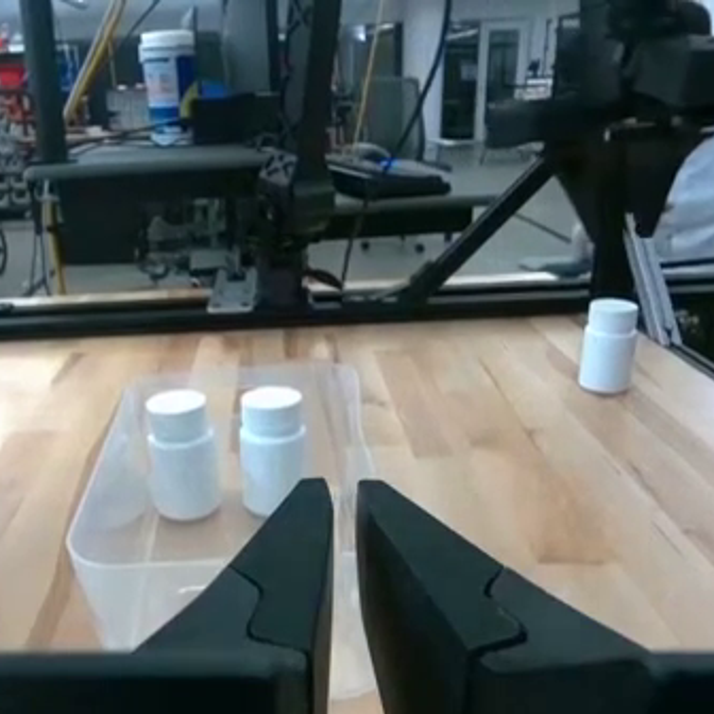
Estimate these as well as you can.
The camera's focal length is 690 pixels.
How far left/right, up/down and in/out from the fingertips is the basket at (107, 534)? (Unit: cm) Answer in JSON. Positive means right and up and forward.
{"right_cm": -10.0, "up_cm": -13.5, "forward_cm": 21.0}
